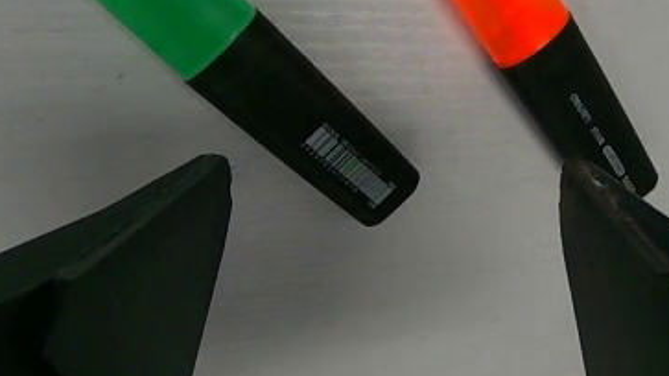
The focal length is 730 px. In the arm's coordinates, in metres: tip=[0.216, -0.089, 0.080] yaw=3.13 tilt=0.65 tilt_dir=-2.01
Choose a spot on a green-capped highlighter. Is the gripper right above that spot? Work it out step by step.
Green-capped highlighter: at (170, 0)
Where the gripper would land: (335, 90)
Gap right in the image ~ -0.042 m
Gap up in the image ~ 0.029 m
Image right, in the arm's axes = (cos(yaw), sin(yaw)) = (cos(3.13), sin(3.13)) = (-1.000, 0.012)
Image up, in the arm's axes = (-sin(yaw), cos(yaw)) = (-0.012, -1.000)
Move = gap right * image right + gap up * image up = -0.042 * (-1.000, 0.012) + 0.029 * (-0.012, -1.000) = (0.042, -0.030) m
Goal = tip + move = (0.216, -0.089) + (0.042, -0.030) = (0.258, -0.119) m
Distance to move = sqrt(0.042**2 + (-0.030)**2) = 0.052 m
Lined up (within 0.02 m)? 0.052 >= 0.02, so no
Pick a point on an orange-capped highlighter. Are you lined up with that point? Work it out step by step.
Orange-capped highlighter: at (511, 6)
Where the gripper would land: (335, 90)
Gap right in the image ~ 0.050 m
Gap up in the image ~ 0.023 m
Image right, in the arm's axes = (cos(yaw), sin(yaw)) = (cos(3.13), sin(3.13)) = (-1.000, 0.012)
Image up, in the arm's axes = (-sin(yaw), cos(yaw)) = (-0.012, -1.000)
Move = gap right * image right + gap up * image up = 0.050 * (-1.000, 0.012) + 0.023 * (-0.012, -1.000) = (-0.050, -0.022) m
Goal = tip + move = (0.216, -0.089) + (-0.050, -0.022) = (0.166, -0.111) m
Distance to move = sqrt((-0.050)**2 + (-0.022)**2) = 0.055 m
Lined up (within 0.02 m)? 0.055 >= 0.02, so no
